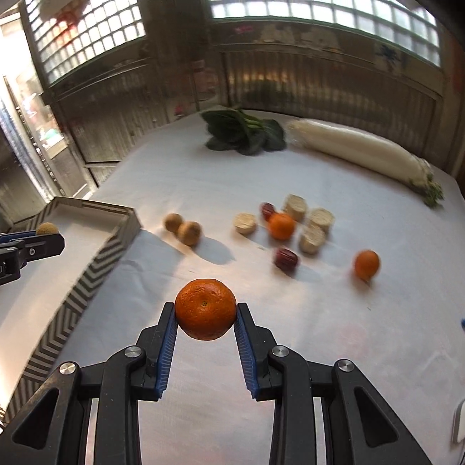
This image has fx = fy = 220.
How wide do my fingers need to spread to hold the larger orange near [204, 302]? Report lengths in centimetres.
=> ~3.0cm
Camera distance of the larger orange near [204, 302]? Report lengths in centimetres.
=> ~10.5cm
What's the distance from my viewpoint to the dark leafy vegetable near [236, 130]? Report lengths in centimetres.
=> ~38.8cm
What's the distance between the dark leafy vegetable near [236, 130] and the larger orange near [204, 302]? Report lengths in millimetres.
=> ~398mm
